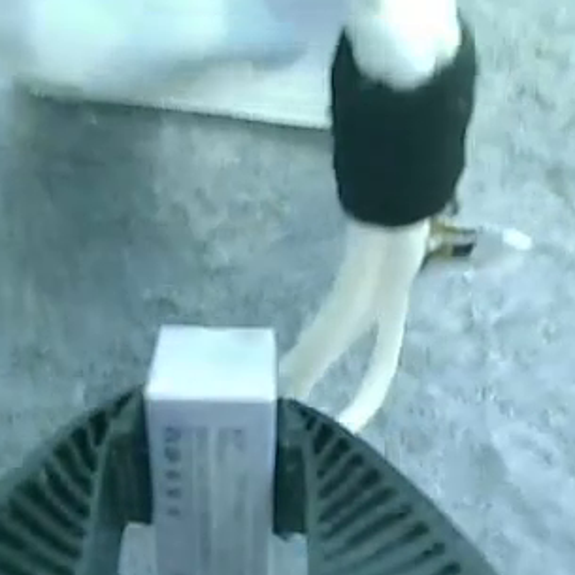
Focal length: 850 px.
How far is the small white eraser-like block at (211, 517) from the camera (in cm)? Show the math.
Physical size ≈ 1.7 cm
Endpoints: (153, 517), (272, 517)
Size in pixels = 272 − 153 = 119 px
Distance = focal length × physical size / size in pixels = 850 × 1.7 / 119 = 12.1 cm
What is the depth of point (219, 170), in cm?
26.7
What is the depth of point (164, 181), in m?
0.267
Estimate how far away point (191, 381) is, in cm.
12.2
